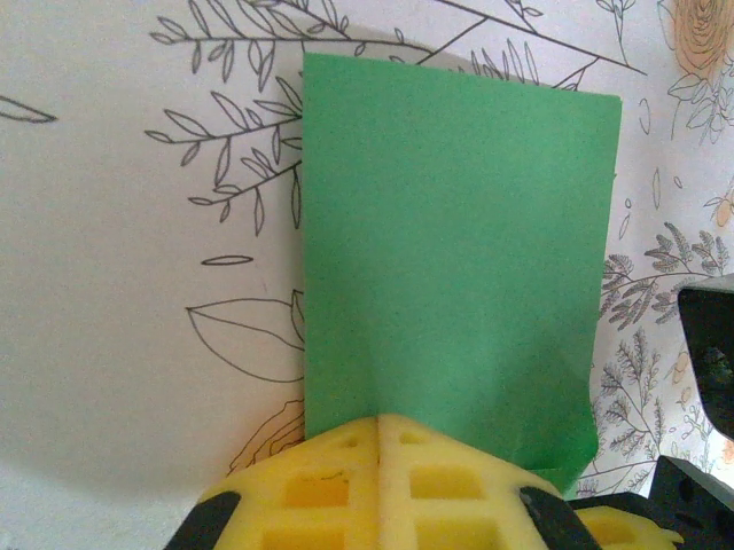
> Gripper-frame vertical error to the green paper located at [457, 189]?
Move the gripper 1.9 inches up.
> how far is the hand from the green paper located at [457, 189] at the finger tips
My estimate: 2.1 inches.
